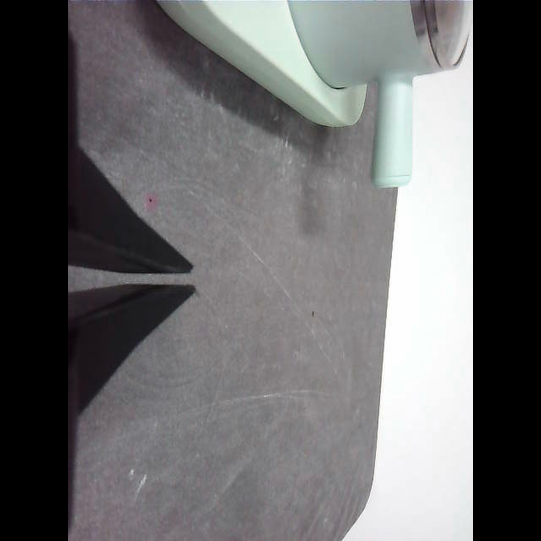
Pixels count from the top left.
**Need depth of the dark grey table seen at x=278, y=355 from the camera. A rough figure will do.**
16 inches.

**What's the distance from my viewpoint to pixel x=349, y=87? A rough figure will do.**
14 inches.

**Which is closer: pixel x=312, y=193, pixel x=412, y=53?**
Pixel x=412, y=53.

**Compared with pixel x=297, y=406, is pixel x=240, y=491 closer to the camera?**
Yep.

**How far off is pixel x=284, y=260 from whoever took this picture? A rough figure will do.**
15 inches.

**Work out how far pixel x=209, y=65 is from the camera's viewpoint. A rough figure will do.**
11 inches.

